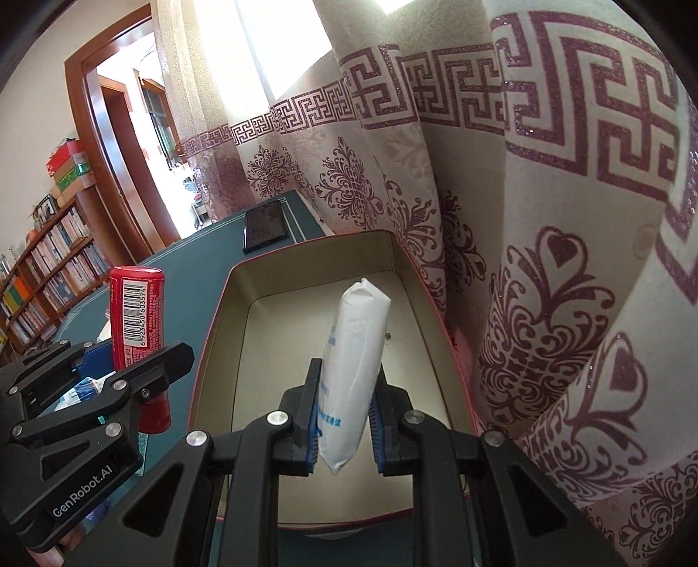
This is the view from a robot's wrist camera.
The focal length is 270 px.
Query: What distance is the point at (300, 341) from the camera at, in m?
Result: The point at (300, 341) sits about 0.255 m away.
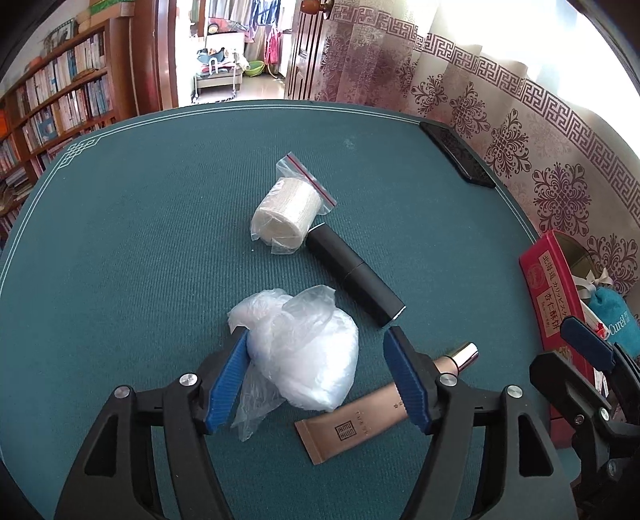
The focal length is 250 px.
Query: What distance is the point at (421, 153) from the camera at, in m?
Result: The point at (421, 153) sits about 0.298 m away.
